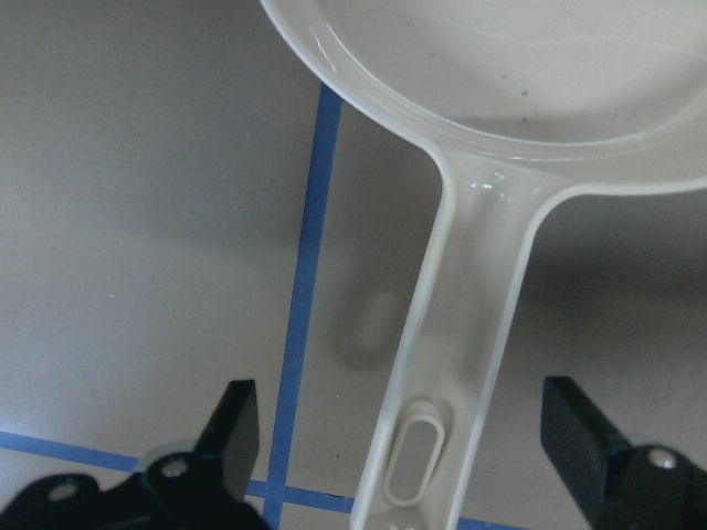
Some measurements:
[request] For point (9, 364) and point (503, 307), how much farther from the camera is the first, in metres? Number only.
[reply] 0.051
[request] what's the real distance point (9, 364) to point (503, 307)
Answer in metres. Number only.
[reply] 0.238
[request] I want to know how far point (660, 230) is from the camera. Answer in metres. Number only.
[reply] 0.221
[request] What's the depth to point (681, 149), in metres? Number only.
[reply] 0.199
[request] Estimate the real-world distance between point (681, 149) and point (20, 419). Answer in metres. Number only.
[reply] 0.328
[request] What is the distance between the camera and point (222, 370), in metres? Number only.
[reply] 0.248
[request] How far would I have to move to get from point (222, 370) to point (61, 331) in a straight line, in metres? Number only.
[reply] 0.080
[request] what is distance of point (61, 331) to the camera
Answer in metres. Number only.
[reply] 0.249
